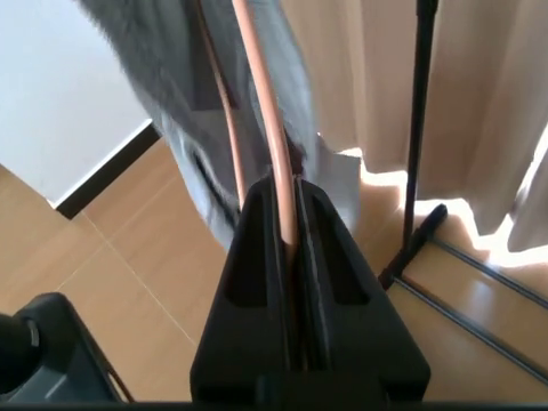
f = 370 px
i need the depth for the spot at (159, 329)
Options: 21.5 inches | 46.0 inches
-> 46.0 inches
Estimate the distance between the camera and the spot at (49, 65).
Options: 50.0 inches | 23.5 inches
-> 50.0 inches
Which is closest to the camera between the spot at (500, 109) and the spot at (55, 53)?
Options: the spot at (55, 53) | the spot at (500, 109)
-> the spot at (500, 109)
